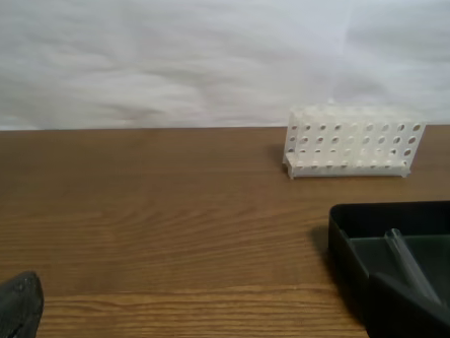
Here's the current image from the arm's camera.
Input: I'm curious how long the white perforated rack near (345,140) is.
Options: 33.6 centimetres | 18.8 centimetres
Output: 18.8 centimetres
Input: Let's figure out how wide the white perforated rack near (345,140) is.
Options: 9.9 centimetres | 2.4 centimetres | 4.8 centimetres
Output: 9.9 centimetres
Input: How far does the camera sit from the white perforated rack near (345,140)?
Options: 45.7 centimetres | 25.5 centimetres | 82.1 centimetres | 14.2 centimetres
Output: 45.7 centimetres
